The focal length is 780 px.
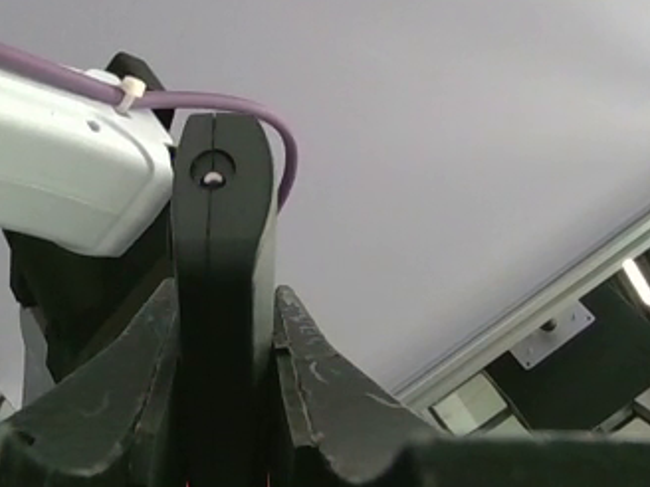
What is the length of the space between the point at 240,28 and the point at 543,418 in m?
0.635

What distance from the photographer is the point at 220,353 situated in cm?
9.6

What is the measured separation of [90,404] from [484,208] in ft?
2.829

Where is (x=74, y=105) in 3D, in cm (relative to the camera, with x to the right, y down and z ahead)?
(-8.8, -4.8, 26.1)

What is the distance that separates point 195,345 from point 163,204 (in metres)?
0.209

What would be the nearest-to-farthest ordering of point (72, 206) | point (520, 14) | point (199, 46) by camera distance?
1. point (72, 206)
2. point (199, 46)
3. point (520, 14)

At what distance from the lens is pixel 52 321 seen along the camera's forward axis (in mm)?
327

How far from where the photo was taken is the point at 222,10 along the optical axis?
2.639ft

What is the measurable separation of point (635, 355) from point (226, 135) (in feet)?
3.428

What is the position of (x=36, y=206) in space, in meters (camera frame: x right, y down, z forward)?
(-0.102, -0.013, 0.265)

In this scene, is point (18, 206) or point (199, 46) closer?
point (18, 206)

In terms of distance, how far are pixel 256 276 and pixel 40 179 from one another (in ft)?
0.619

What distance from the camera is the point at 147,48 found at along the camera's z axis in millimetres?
798

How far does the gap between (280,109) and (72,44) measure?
0.234 meters

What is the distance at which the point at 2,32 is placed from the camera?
2.504 feet

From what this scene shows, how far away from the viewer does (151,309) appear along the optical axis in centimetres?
12.6

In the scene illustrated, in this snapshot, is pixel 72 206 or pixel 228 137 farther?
pixel 72 206

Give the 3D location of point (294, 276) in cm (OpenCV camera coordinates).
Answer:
(-3.7, 3.7, 89.1)

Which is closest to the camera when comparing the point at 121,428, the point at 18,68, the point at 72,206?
the point at 121,428

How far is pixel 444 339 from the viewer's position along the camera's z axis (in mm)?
951

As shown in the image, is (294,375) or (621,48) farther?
(621,48)

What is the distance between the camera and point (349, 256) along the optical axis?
900mm

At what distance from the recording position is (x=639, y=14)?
35.64 inches
